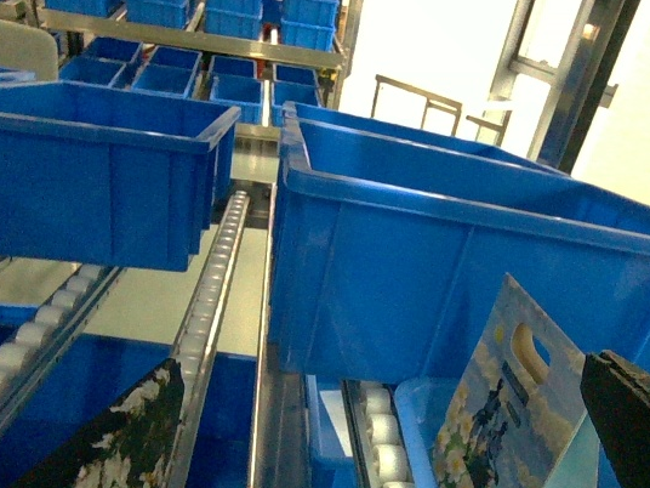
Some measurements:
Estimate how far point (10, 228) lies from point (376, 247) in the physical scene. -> Approx. 45.6 centimetres
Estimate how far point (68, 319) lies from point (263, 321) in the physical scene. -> Approx. 20.3 centimetres
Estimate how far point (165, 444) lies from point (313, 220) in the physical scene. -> Approx. 26.9 centimetres
